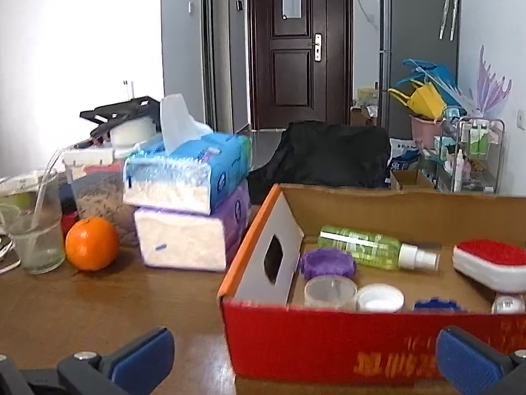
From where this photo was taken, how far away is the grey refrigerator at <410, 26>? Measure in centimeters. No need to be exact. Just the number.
263
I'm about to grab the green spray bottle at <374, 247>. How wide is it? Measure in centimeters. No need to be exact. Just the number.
4
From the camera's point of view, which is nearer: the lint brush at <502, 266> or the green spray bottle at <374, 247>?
lint brush
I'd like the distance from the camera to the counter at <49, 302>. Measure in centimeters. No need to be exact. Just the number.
37
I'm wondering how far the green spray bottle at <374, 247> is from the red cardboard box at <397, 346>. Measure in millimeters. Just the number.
172
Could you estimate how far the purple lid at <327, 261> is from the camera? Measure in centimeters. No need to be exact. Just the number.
41
